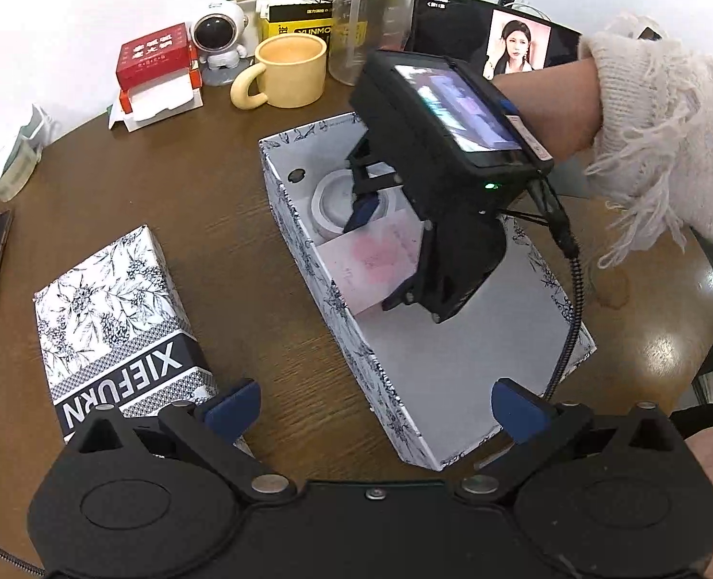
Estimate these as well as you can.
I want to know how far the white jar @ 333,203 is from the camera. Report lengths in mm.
The depth is 335 millimetres.
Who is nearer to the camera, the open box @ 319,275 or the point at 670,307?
The open box @ 319,275 is in front.
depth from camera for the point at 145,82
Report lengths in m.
Estimated at 0.353 metres.
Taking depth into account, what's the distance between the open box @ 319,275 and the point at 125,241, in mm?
roughly 207 millimetres
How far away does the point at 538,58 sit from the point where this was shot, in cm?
Roughly 36.0 centimetres.
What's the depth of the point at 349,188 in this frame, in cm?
Approximately 33.9 centimetres.
